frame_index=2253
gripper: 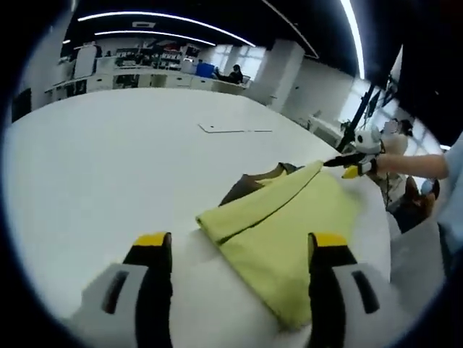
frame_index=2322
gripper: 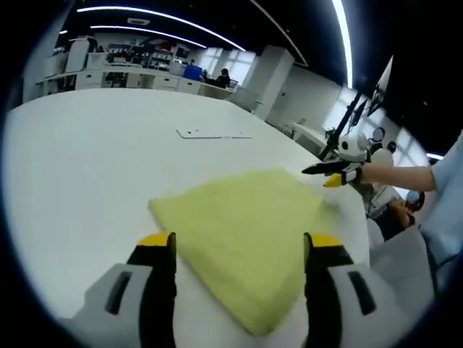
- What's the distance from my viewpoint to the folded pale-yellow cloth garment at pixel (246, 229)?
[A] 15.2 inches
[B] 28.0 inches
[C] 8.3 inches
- C
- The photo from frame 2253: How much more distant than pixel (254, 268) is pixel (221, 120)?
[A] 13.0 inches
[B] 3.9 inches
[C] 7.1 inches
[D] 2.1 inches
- A
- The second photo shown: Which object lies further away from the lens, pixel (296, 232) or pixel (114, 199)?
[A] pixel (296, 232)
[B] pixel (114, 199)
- A
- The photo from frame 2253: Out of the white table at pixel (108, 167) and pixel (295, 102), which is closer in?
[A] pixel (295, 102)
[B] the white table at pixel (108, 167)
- B
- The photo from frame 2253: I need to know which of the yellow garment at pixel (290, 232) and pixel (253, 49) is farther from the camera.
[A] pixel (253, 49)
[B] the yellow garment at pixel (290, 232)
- A
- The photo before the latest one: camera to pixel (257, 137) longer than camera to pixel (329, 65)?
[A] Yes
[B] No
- B
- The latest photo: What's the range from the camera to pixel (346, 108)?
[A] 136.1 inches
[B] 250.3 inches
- A
